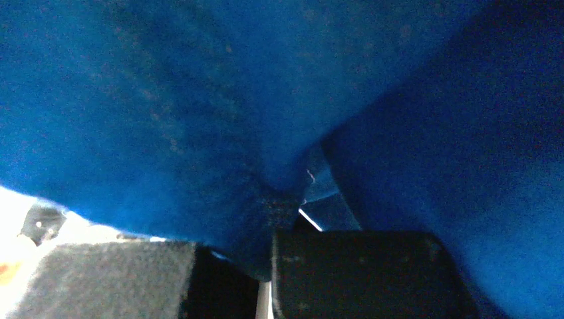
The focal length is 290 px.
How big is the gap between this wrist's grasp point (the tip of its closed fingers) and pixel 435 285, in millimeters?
120

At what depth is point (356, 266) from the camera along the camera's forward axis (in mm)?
33

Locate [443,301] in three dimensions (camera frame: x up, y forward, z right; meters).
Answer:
(-0.015, 0.031, 0.017)

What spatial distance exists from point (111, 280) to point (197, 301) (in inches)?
0.41

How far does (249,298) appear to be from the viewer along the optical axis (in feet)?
0.198

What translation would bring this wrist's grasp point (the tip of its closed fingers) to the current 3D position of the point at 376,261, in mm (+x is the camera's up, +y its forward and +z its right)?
(7, -116, 16)

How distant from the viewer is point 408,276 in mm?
32

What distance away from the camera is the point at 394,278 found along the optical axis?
0.032 meters

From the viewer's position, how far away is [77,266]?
3.3cm

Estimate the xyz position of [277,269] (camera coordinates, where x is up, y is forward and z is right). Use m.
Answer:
(-0.013, 0.033, -0.001)

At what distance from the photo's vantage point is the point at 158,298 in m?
0.031

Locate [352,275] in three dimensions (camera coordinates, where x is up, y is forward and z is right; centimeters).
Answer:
(-1.3, 3.2, 0.7)

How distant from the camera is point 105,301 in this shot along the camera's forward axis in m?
0.031

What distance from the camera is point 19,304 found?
0.031 m

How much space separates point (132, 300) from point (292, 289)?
0.057 ft

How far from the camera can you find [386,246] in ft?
0.114
